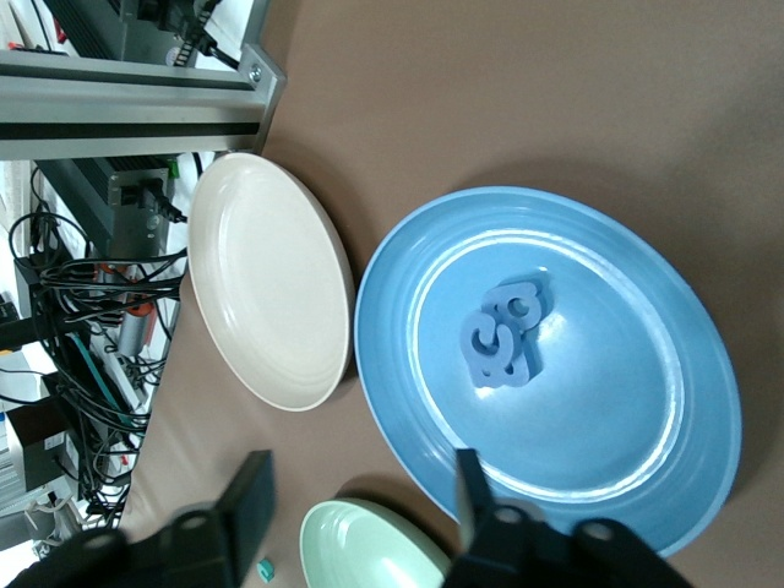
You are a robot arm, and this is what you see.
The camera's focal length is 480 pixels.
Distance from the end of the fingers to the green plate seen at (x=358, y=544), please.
27.6 cm
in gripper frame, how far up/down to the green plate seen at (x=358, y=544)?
down: 17.4 cm
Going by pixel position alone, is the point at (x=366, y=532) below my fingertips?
yes
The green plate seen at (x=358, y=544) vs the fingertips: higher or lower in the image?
lower
